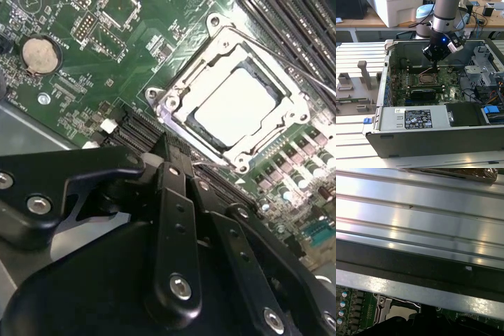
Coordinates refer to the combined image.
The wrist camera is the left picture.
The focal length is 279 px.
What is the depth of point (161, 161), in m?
0.140
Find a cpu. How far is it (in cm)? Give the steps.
Position in the image: (237, 105)
Edge pixels: (212, 135), (262, 84)
Apparent size = sqrt((262 - 212)^2 + (135 - 84)^2) = 71 px
True size: about 4.5 cm
Distance = focal length * true size / apparent size = 279 * 4.5 / 71 = 17.7 cm
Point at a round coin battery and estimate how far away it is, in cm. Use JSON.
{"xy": [40, 55], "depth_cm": 16.1}
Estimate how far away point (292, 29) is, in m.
0.164
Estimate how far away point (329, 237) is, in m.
0.253
